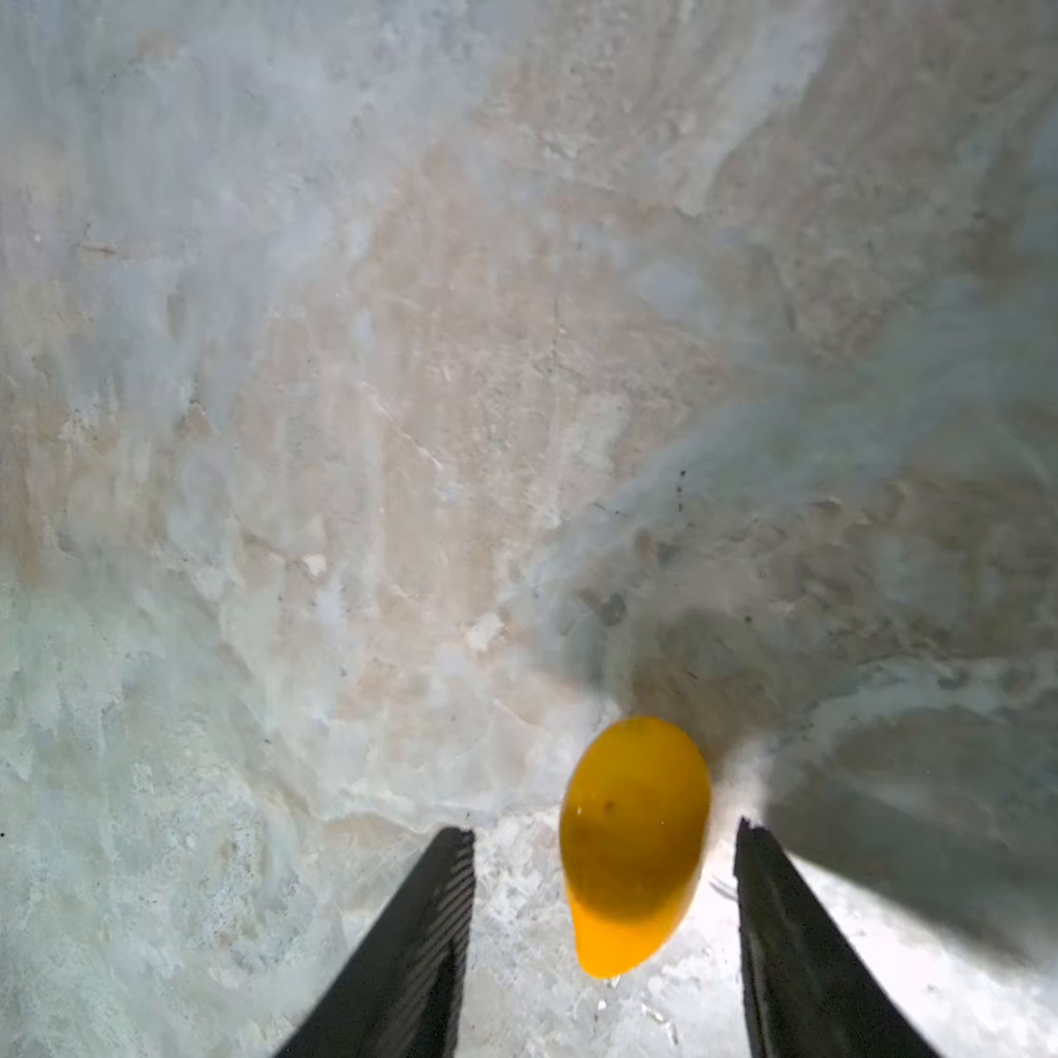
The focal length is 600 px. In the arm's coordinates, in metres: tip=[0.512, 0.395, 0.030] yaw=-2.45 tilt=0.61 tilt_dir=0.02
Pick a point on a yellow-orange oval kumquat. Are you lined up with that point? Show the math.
Yellow-orange oval kumquat: at (635, 841)
Where the gripper would land if lowered straight down: (591, 862)
Error right in the picture: about 0.008 m
Error up in the picture: about 0.006 m
Picture right, in the arm's axes = (cos(yaw), sin(yaw)) = (cos(-2.45), sin(-2.45)) = (-0.770, -0.638)
Picture up, in the arm's axes = (-sin(yaw), cos(yaw)) = (0.638, -0.770)
Move = error right * picture right + error up * picture up = 0.008 * (-0.770, -0.638) + 0.006 * (0.638, -0.770) = (-0.002, -0.010) m
Goal = tip + move = (0.512, 0.395) + (-0.002, -0.010) = (0.510, 0.385) m
Length of the move = sqrt((-0.002)^2 + (-0.010)^2) = 0.010 m
Lined up (within 0.02 m)? 0.010 < 0.02, so yes
